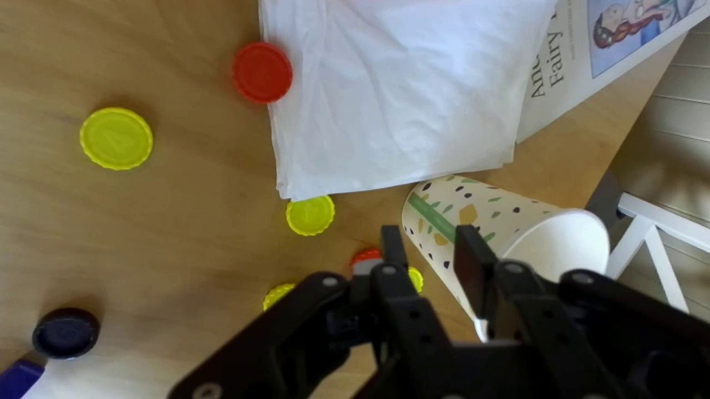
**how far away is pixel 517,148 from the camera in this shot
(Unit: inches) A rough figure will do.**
12

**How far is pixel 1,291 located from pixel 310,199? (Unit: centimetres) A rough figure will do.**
17

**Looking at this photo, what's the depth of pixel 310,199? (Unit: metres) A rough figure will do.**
0.26

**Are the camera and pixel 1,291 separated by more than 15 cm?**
Yes.

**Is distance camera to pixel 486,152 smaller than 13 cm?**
No.

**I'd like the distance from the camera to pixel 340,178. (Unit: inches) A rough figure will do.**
10

